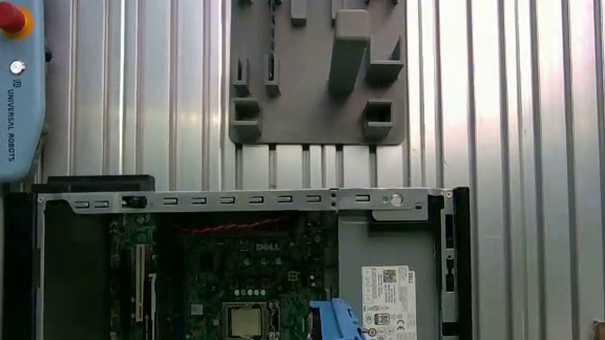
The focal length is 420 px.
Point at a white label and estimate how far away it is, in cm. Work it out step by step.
Location: (392, 313)
Endpoints: (361, 315), (416, 314)
Span in the image = √((416 - 361)² + (315 - 314)²) = 55 px
Physical span ≈ 4.4 cm
Depth = focal length · physical span / span in the image = 420 · 4.4 / 55 = 33.6 cm
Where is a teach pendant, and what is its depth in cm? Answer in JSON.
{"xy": [7, 99], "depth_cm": 45.0}
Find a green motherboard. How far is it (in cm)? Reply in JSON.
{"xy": [206, 277], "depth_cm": 47.1}
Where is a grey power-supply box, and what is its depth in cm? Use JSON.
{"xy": [390, 241], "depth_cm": 33.4}
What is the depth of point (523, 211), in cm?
49.3
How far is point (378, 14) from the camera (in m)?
0.492
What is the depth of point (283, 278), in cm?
47.1
